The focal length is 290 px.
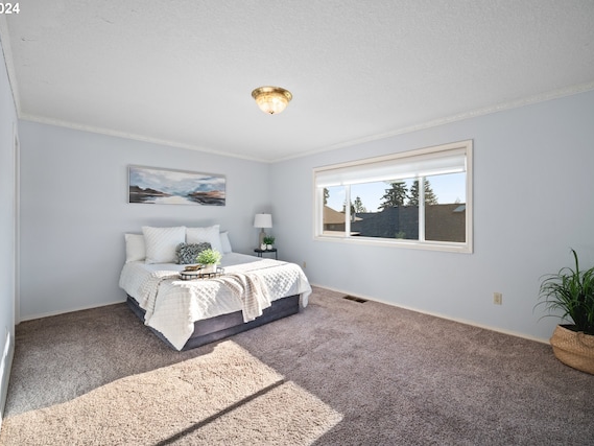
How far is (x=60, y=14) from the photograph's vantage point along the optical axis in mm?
1668

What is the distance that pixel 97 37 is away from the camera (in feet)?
6.11

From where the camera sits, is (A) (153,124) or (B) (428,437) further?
(A) (153,124)

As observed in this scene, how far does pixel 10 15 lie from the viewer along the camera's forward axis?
5.52 ft

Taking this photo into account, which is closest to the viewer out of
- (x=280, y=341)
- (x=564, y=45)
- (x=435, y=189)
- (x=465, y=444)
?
(x=465, y=444)

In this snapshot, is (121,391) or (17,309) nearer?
(121,391)

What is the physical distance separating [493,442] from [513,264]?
1884 mm

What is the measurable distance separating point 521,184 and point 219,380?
3.22 metres

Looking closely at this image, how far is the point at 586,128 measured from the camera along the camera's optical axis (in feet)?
7.93

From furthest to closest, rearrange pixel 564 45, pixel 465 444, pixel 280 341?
pixel 280 341
pixel 564 45
pixel 465 444

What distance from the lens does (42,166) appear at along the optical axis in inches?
134

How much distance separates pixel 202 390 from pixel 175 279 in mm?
1130

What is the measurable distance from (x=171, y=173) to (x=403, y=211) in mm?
3378

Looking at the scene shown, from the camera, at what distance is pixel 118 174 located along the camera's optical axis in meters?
3.92

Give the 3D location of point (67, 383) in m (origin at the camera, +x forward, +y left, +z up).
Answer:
(2.09, 1.62, -1.13)

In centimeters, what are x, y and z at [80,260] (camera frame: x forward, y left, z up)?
(365, 266, -46)

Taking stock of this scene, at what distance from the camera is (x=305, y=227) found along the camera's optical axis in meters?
4.92

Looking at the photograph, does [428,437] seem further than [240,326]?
No

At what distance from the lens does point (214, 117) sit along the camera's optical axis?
3.29 m

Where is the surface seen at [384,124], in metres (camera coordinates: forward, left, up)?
(3.48, -1.07, 1.20)

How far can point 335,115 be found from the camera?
10.5 ft

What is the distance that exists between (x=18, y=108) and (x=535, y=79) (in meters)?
4.88

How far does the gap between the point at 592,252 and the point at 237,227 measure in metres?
4.52
